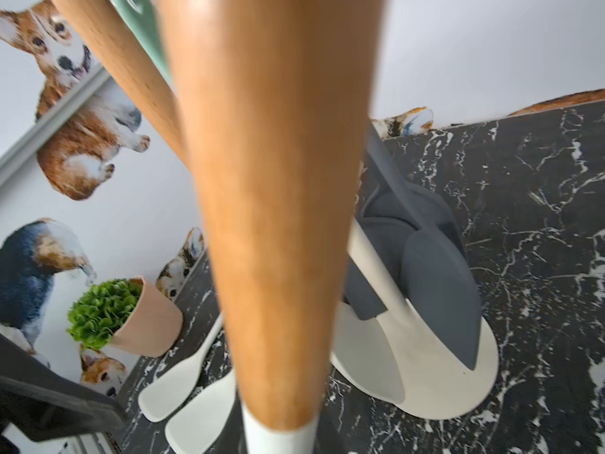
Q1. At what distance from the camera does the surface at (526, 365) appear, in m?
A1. 0.308m

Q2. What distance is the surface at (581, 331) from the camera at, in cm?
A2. 30.3cm

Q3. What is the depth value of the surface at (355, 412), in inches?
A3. 14.2in

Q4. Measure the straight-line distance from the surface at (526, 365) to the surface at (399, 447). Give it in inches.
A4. 5.8in

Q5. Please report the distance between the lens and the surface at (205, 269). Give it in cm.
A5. 72.5cm

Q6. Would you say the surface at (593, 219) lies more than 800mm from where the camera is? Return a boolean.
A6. false

